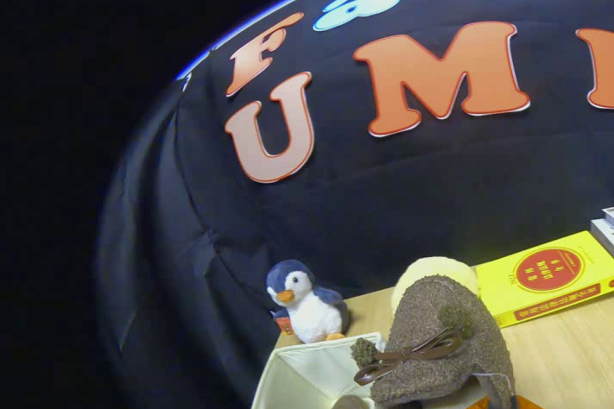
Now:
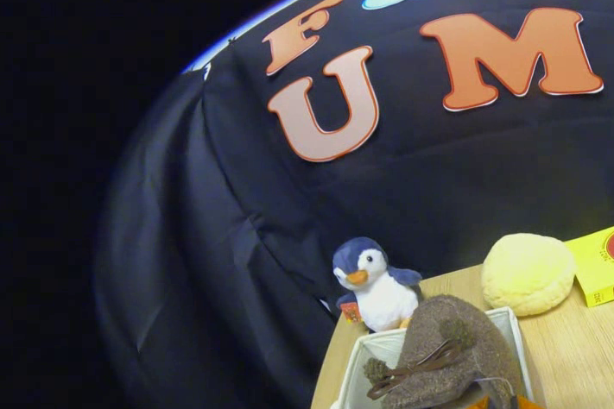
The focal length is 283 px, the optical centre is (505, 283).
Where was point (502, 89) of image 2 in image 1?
[425, 112]
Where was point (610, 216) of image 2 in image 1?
[529, 237]
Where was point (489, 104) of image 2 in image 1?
[412, 129]
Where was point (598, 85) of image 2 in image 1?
[524, 103]
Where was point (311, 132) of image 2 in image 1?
[258, 155]
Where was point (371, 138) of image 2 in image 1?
[308, 162]
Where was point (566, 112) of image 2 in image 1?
[490, 132]
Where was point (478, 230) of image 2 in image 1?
[397, 252]
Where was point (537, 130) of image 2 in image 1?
[458, 153]
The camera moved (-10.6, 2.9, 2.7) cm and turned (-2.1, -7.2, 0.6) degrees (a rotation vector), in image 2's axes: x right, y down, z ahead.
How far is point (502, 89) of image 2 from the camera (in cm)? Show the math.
Match in image 1: (425, 112)
Lens distortion: too large to triangulate
Depth by eye ≈ 45.2 cm
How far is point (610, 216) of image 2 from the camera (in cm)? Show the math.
Match in image 1: (529, 237)
Lens distortion: too large to triangulate
Depth by eye ≈ 67.4 cm
